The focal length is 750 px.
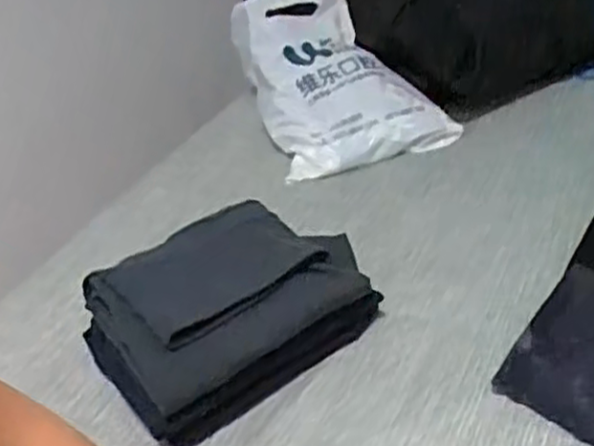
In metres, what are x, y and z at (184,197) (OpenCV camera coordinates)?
(-0.148, -0.033, 0.997)

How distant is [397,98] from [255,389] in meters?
0.479

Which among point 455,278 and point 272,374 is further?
point 455,278

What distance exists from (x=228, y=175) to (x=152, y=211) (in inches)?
4.49

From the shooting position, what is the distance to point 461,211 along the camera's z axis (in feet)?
2.782

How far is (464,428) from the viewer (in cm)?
58.9

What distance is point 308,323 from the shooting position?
63.7 cm

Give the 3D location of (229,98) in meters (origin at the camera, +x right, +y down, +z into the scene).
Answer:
(-0.097, -0.179, 1.082)

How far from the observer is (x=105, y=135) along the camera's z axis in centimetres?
104.4

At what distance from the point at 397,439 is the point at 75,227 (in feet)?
2.051

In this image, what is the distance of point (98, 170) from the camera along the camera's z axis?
1050 millimetres

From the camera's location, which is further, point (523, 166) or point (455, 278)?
point (523, 166)

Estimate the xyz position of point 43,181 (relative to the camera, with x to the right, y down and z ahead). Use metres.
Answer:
(-0.359, -0.059, 1.084)

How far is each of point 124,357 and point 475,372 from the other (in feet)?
0.944

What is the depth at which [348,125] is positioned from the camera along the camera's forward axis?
3.037 feet

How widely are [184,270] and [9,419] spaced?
0.312 metres

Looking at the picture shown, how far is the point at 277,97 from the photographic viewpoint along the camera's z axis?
3.277 ft

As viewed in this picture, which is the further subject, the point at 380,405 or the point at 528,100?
the point at 528,100

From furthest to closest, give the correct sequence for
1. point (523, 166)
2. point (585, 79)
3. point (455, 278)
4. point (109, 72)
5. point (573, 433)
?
point (109, 72)
point (585, 79)
point (523, 166)
point (455, 278)
point (573, 433)

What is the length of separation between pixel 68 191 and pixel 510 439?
0.720m

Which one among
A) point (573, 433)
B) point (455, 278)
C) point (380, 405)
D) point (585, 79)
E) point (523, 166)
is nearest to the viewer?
point (573, 433)

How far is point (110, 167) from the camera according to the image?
1.041m

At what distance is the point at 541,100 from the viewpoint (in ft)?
3.305
